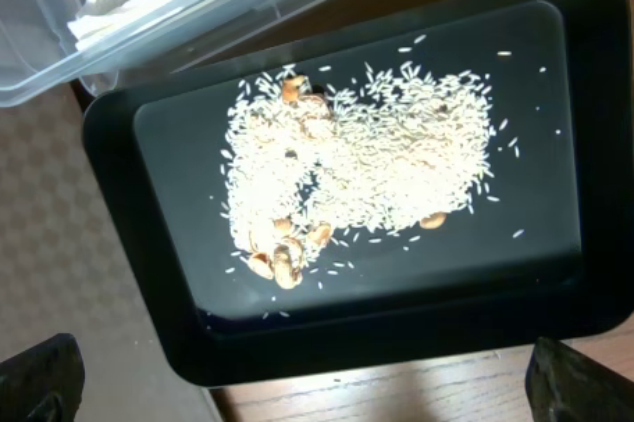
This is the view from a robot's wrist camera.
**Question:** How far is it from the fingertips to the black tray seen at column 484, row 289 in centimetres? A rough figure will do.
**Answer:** Approx. 22 cm

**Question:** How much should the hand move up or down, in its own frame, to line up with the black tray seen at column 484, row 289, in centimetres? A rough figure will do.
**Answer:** 9 cm down

